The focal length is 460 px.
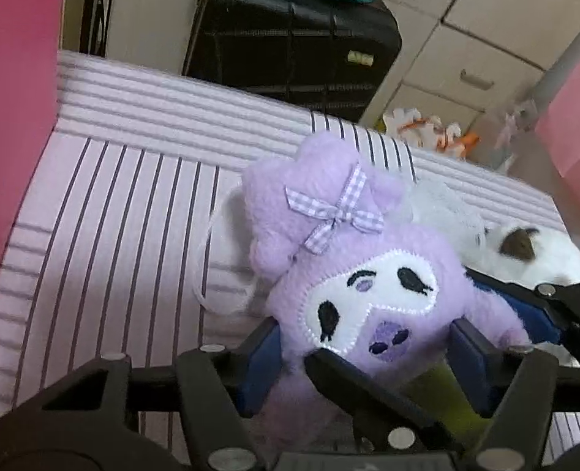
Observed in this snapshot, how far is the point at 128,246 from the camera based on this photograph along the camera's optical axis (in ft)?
0.637

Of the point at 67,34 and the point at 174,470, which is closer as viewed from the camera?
the point at 174,470

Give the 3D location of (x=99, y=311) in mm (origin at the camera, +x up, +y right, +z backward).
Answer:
(-31, -78, -173)

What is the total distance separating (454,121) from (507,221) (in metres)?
0.941

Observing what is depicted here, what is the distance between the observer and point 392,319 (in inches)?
5.77

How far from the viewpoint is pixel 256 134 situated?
26.2cm

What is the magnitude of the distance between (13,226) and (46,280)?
0.106 feet

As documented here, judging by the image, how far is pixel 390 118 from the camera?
3.717ft

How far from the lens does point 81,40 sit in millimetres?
709

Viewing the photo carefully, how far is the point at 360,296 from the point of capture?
14.9 centimetres

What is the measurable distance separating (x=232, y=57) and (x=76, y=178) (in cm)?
58.8

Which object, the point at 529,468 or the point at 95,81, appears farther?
the point at 95,81

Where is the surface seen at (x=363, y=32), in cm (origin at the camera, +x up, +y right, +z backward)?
(34.2, 11.5, -70.9)

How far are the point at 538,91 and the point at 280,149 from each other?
1.043 m

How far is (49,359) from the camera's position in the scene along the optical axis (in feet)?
0.505

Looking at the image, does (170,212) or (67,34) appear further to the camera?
(67,34)

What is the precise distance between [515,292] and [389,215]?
5.6cm

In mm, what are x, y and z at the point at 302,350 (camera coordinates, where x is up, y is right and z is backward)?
(-38, 3, -147)

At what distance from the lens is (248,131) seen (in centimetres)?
26.2

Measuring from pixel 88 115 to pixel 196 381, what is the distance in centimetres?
18.7

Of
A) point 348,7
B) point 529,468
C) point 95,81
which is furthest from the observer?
point 348,7

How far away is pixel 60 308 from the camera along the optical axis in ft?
0.548

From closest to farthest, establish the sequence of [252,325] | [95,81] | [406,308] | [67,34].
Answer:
[406,308] < [252,325] < [95,81] < [67,34]
